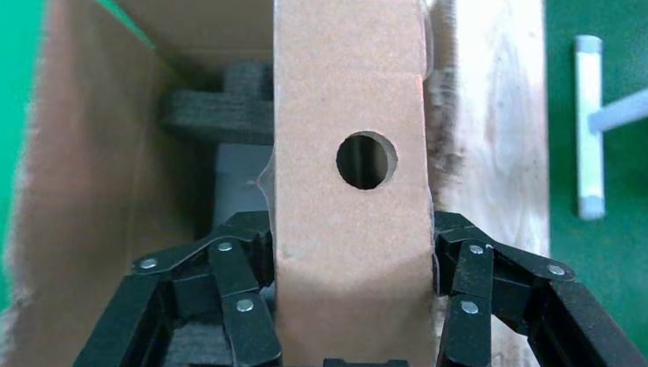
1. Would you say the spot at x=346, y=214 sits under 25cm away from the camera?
yes
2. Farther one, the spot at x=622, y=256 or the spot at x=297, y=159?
the spot at x=622, y=256
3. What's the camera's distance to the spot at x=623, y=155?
49.3cm
